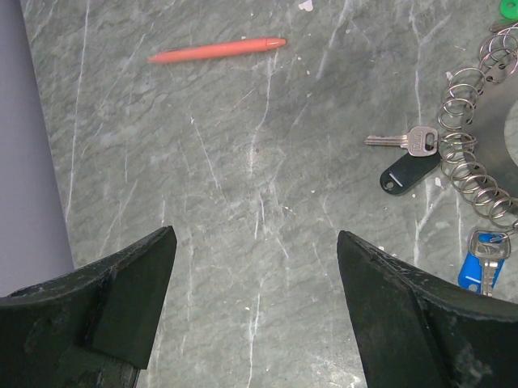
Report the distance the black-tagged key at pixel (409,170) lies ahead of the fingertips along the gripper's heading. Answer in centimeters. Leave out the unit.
9.1
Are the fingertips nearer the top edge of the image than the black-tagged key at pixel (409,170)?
no
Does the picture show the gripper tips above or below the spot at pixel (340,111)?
below
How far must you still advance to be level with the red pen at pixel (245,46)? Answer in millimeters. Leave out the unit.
210
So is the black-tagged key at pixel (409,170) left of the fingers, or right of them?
right
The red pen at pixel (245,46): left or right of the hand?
left
